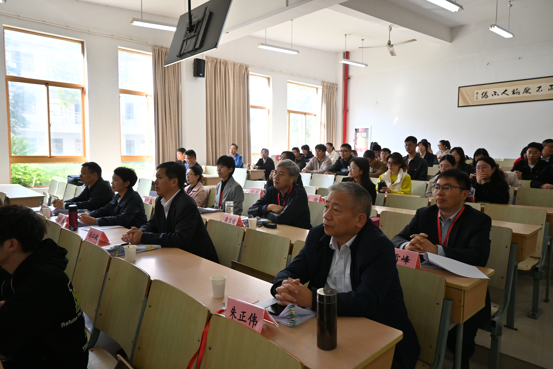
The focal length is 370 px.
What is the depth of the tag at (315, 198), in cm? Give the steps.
Edges: (307, 197), (323, 199)
True size ≈ 18.0 cm
Size in the image = sqrt((323 - 307)^2 + (199 - 197)^2) = 16 px
Distance from the camera = focal length * true size / size in the image = 370 * 18.0 / 16 = 416.2 cm
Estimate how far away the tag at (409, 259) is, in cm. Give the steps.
Edges: (395, 256), (420, 261)
True size ≈ 14.2 cm
Size in the image = sqrt((420 - 395)^2 + (261 - 256)^2) = 25 px
Distance from the camera = focal length * true size / size in the image = 370 * 14.2 / 25 = 210.2 cm
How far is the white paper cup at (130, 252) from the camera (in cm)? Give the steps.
Edges: (130, 244), (130, 261)
True size ≈ 9.9 cm
Size in the image = 261 - 244 = 17 px
Distance from the camera = focal length * true size / size in the image = 370 * 9.9 / 17 = 215.5 cm
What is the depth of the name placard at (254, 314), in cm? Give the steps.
Edges: (227, 301), (278, 326)
True size ≈ 21.4 cm
Size in the image = sqrt((278 - 227)^2 + (326 - 301)^2) = 57 px
Distance from the camera = focal length * true size / size in the image = 370 * 21.4 / 57 = 138.9 cm
